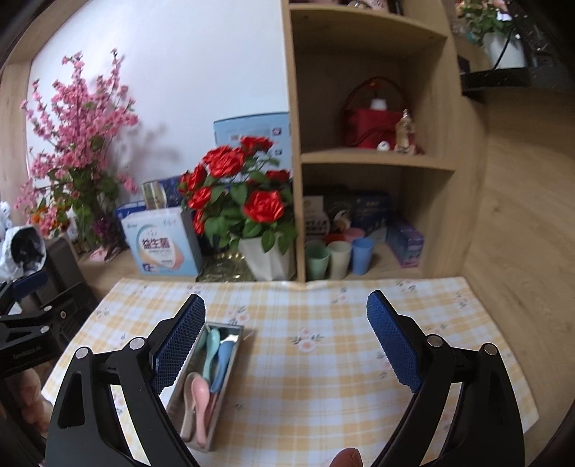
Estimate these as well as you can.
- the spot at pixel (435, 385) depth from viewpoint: 4.5 centimetres
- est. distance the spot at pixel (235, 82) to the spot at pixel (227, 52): 14.8 centimetres
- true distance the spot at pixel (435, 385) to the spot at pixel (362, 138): 68.9 centimetres
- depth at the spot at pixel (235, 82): 67.5 centimetres
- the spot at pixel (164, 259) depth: 70.7 centimetres
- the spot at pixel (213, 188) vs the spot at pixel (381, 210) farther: the spot at pixel (381, 210)
